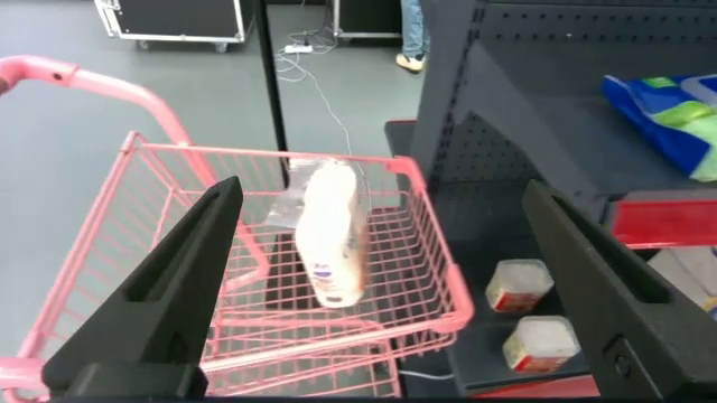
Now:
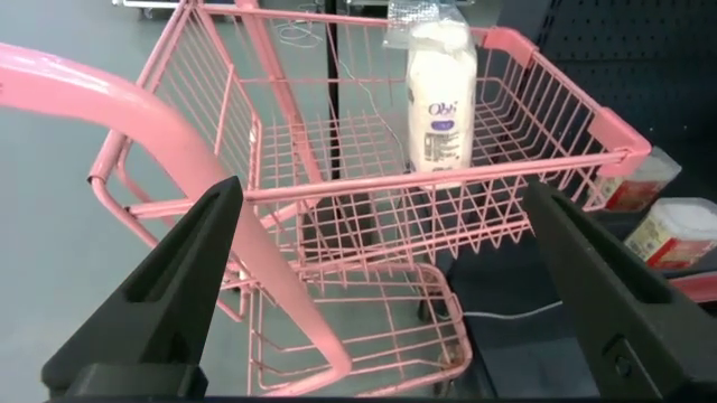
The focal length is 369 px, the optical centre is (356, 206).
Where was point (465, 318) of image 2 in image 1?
[401, 377]
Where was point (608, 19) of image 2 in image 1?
[494, 153]
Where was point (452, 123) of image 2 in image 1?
[329, 273]
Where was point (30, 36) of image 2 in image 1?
hidden
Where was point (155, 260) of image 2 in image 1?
on the gripper
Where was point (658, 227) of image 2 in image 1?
[520, 343]
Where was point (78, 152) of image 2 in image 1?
[68, 194]
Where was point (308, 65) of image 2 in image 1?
[291, 100]
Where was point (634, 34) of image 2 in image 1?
[520, 161]
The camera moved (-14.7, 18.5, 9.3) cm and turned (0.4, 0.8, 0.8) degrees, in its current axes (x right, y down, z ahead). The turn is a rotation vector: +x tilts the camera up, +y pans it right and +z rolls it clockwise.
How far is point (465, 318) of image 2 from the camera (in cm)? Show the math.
In image 1: (401, 377)
Lens distortion: small
Without the rotation = (401, 377) rotated by (-0.4, -0.8, -0.8) degrees = (398, 379)
Shift in x = 398 − 465 = -67 px
Pixels from centre = 398 − 356 = 42 px
Depth = (focal length × move right − pixels from centre × move ahead) ÷ shift = (369 × (-14.7) − 42 × 9.3) ÷ (-67) = (-5424.3 − 390.6) ÷ (-67) = -5814.9 ÷ (-67) = 86.8 cm
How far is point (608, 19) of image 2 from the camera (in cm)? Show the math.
In image 1: (494, 153)
Lens distortion: small
Without the rotation = (494, 153) rotated by (-0.4, -0.8, -0.8) degrees = (487, 154)
Shift in y = 154 − 19 = 135 px
Pixels from centre = 154 − 206 = -52 px
Depth = (focal length × move down − pixels from centre × move ahead) ÷ shift = (369 × 18.5 − (-52) × 9.3) ÷ 135 = (6826.5 − (-483.6)) ÷ 135 = 7310.1 ÷ 135 = 54.1 cm
